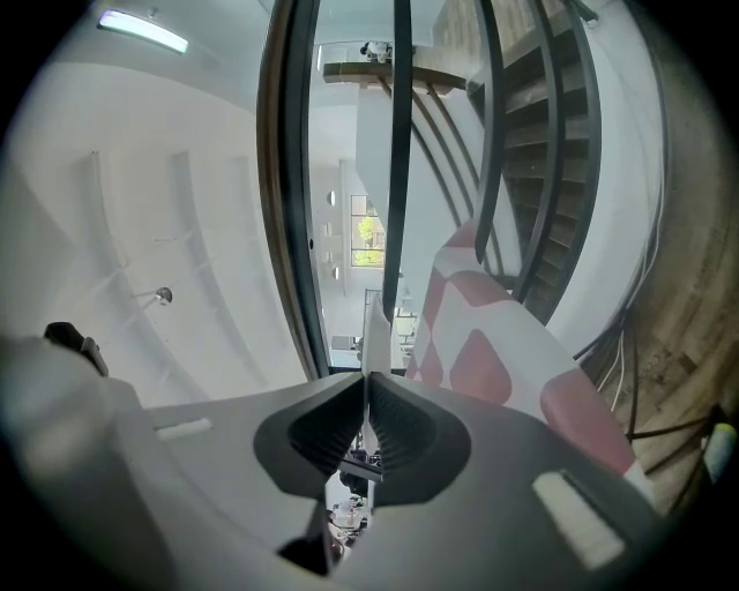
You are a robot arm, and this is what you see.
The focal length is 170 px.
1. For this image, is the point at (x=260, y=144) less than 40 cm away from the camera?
Yes
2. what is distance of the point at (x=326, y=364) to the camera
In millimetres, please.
About 521 mm
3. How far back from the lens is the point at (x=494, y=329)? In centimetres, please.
About 12.0 cm
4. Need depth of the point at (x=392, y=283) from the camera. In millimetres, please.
About 384 mm
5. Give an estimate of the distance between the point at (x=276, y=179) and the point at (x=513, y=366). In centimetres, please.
About 39.6 cm
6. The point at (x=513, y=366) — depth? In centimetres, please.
About 9.3 cm
